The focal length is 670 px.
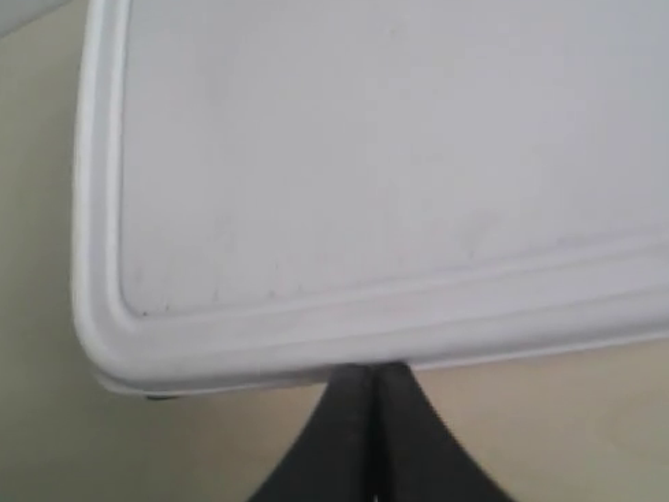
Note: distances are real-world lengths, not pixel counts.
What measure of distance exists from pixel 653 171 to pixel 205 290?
3.60 inches

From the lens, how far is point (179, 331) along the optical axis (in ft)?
0.463

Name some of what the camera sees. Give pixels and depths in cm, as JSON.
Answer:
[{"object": "shallow white plastic food box", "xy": [408, 129], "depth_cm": 14.1}]

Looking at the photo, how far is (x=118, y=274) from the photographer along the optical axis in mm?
153

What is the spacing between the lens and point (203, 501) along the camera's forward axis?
0.755 ft

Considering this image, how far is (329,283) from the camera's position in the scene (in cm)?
13.4

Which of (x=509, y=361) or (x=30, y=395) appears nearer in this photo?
(x=509, y=361)

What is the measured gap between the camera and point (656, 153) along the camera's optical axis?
12.4cm

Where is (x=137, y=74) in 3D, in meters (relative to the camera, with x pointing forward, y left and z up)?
(0.177, 0.051, 0.046)

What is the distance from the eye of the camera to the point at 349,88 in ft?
0.491

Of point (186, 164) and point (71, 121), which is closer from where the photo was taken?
point (186, 164)

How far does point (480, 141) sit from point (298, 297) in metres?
0.048

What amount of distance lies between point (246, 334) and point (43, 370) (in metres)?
0.187

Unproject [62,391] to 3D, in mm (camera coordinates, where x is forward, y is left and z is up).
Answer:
(279, 108, -56)

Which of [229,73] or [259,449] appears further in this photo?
[259,449]

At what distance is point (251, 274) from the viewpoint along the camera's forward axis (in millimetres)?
141

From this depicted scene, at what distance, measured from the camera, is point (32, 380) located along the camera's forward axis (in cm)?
29.0

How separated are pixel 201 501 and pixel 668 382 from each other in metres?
0.151
